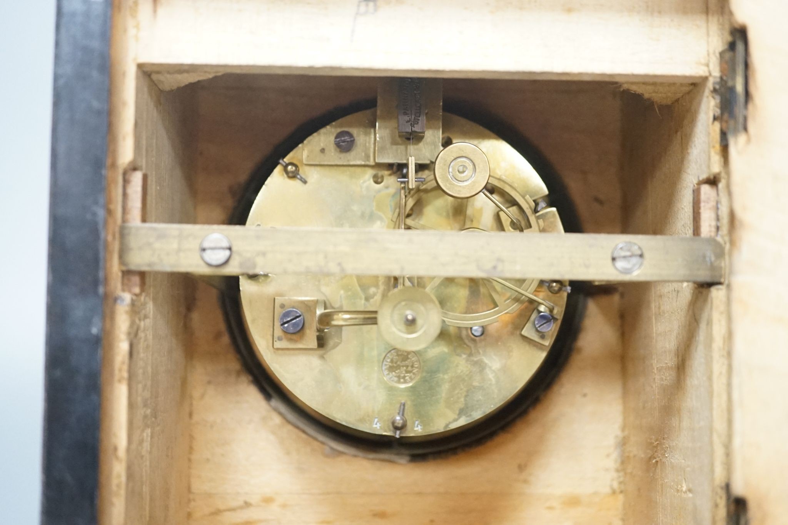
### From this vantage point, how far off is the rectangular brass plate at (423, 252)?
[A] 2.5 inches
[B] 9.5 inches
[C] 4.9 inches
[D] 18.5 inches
B

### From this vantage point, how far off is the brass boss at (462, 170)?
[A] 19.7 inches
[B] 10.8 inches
B

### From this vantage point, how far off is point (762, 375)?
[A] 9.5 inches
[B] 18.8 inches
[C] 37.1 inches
A

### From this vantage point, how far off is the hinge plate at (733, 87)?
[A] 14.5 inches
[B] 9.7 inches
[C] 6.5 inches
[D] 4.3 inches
B

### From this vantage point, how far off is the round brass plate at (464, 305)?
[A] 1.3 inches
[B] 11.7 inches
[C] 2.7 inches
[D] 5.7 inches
B

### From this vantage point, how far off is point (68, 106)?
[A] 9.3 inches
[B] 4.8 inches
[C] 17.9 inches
A

